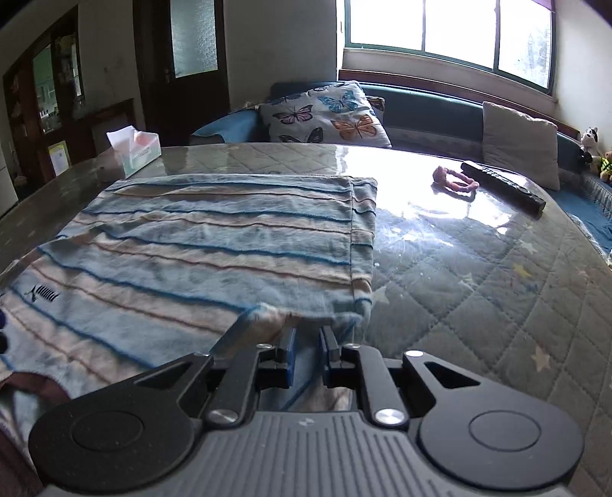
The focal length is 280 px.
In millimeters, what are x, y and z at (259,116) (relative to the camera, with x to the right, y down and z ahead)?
(-274, -870, 1492)

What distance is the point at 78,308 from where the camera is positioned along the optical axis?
19.4cm

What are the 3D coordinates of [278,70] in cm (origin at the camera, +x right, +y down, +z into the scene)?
(-19.2, -133.4, 162.5)

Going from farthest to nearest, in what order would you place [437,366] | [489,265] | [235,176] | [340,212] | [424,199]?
1. [235,176]
2. [424,199]
3. [340,212]
4. [489,265]
5. [437,366]

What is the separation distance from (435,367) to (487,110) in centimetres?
191.5

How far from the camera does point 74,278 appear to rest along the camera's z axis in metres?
0.226

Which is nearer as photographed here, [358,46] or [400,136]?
[400,136]

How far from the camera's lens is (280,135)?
54.24 inches

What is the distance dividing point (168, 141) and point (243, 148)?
227.4 centimetres

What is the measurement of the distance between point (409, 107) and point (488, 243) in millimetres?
1608

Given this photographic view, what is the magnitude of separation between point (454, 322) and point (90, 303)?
0.306 metres

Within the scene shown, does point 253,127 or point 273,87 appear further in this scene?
point 273,87

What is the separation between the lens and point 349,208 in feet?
0.990

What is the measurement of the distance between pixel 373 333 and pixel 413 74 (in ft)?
8.254

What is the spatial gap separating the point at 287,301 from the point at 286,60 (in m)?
1.974

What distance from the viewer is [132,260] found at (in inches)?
9.73

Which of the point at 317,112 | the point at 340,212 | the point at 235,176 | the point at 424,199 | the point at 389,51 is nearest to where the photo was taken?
the point at 340,212

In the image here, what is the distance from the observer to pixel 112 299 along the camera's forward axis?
20.6 centimetres

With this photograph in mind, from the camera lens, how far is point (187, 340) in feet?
0.573

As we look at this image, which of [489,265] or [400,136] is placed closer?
[489,265]

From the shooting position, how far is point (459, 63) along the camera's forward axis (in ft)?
5.847

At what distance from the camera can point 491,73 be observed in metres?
1.674

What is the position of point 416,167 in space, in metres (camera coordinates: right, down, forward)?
(0.182, -0.160, 0.426)
